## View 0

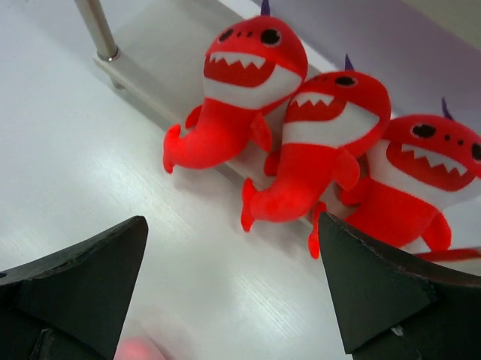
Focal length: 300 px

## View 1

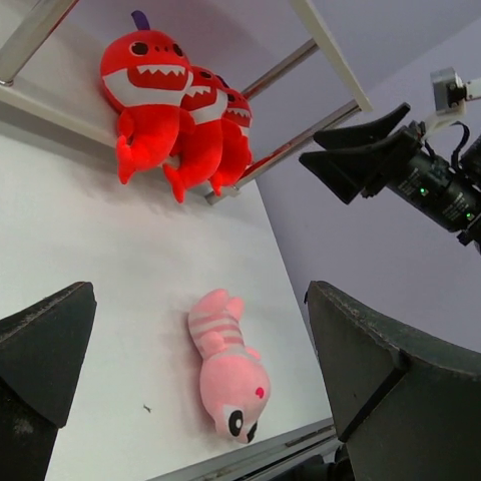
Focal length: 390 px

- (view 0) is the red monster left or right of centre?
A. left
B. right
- B
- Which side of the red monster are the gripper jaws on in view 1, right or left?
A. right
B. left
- A
